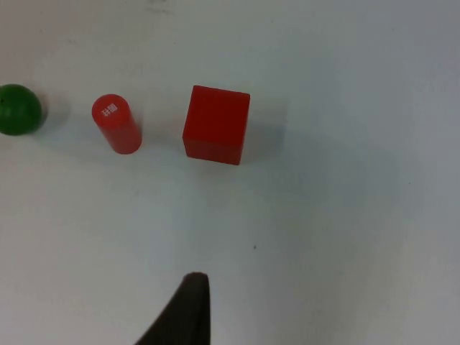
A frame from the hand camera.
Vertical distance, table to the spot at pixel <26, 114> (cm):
3.0
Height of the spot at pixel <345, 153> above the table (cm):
0.0
